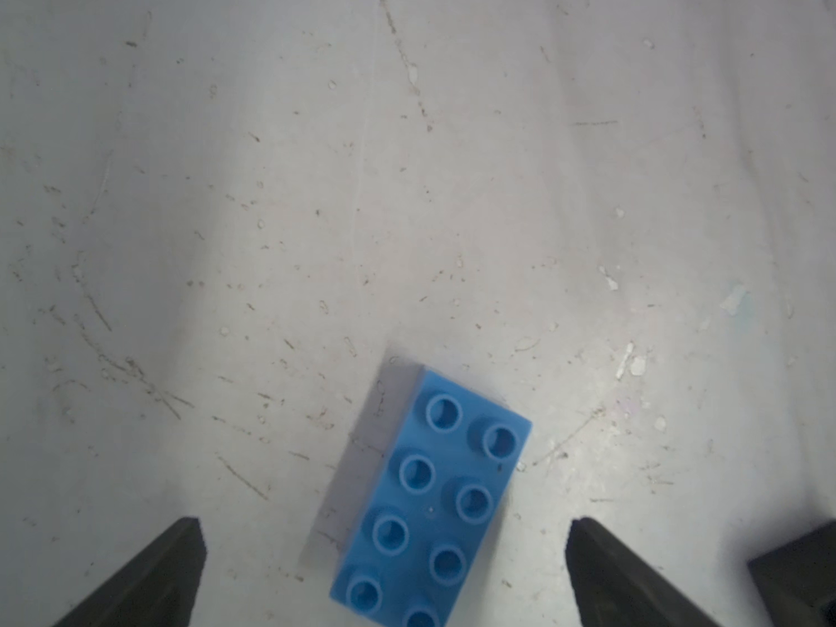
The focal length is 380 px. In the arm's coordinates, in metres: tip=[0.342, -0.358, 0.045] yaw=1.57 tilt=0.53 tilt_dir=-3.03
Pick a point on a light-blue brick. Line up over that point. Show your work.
Light-blue brick: pixel (428, 506)
Going straight down, the gripper lands at: (393, 532)
Offset right in the picture ≈ 0.009 m
Offset up in the picture ≈ 0.005 m
Picture right, in the arm's axes = (cos(yaw), sin(yaw)) = (cos(1.57), sin(1.57)) = (0.001, 1.000)
Picture up, in the arm's axes = (-sin(yaw), cos(yaw)) = (-1.000, 0.001)
Move = offset right · picture right + offset up · picture up = 0.009 · (0.001, 1.000) + 0.005 · (-1.000, 0.001) = (-0.005, 0.009) m
Target = tip + move = (0.342, -0.358) + (-0.005, 0.009) = (0.337, -0.349) m
Length of the move = √((-0.005)² + 0.009²) = 0.010 m
Lined up before moving (within 0.02 m)? 0.010 < 0.02, so yes
